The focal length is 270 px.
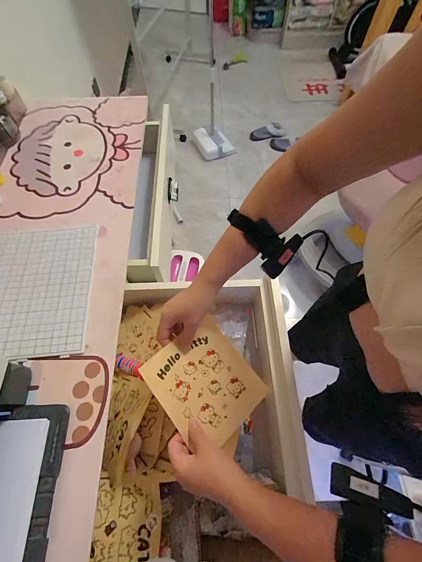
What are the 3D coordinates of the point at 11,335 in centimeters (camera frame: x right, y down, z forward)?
(-36.0, 9.9, 48.3)

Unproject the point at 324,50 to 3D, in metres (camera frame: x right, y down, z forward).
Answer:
(0.902, -1.835, 2.120)

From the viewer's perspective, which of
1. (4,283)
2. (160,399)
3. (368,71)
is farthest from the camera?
(368,71)

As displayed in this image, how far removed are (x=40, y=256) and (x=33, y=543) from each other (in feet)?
1.52

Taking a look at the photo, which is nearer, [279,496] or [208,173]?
[279,496]

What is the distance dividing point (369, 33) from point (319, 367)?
191.6cm

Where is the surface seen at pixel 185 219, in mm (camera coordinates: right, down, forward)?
(-149, -353, 1537)

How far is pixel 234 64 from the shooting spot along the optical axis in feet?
6.86

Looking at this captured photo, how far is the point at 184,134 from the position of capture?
6.021 ft

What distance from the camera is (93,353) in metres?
0.47

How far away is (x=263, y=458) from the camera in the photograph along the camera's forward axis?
1.701ft

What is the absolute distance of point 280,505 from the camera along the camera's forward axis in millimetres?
279

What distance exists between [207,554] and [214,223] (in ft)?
4.51

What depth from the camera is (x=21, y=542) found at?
333mm

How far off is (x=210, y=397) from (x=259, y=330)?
0.966ft

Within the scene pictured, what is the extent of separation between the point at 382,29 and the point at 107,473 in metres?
2.34

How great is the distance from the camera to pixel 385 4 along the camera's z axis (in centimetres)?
141.7

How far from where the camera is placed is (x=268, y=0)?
200.6 cm

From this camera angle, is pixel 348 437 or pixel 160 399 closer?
pixel 160 399

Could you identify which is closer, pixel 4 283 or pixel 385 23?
pixel 4 283

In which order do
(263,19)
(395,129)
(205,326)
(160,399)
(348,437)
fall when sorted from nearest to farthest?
(395,129), (160,399), (205,326), (348,437), (263,19)

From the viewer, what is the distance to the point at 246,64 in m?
2.22

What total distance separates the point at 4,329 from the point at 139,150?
1.700 ft
